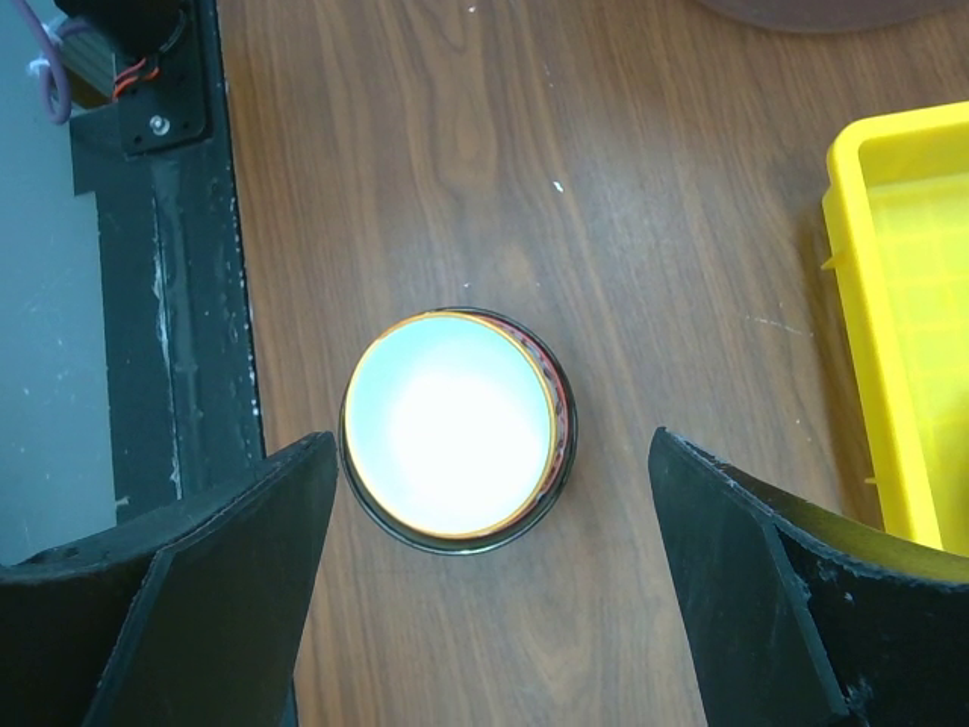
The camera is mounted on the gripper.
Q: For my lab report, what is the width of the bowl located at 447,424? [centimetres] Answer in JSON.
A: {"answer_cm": 12.2}
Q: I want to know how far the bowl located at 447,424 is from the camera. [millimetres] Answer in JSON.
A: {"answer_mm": 301}
